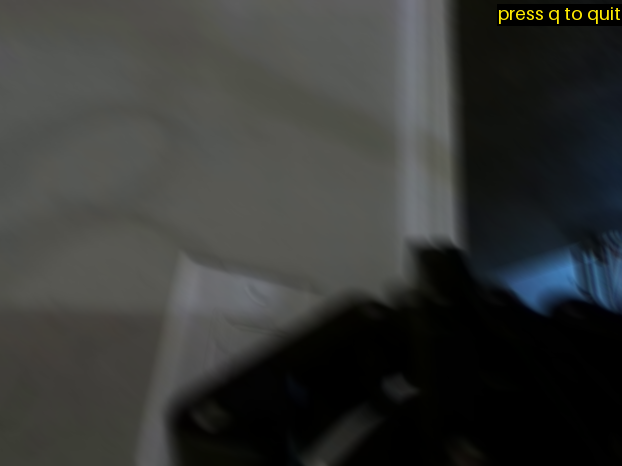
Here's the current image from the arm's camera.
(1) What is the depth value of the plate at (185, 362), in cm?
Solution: 24.8 centimeters.
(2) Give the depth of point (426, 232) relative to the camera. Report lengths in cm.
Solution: 35.9 centimeters.
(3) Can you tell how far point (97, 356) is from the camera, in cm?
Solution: 23.1 centimeters.
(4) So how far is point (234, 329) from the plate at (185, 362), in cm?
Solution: 3.1 centimeters.
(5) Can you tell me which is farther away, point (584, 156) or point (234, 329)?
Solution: Point (584, 156).
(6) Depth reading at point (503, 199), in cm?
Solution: 217.0 centimeters.
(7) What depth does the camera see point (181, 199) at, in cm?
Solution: 27.4 centimeters.
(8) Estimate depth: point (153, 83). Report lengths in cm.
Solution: 28.7 centimeters.
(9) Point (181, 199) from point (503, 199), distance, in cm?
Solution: 213.7 centimeters.
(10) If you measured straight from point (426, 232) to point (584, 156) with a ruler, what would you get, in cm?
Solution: 187.7 centimeters.
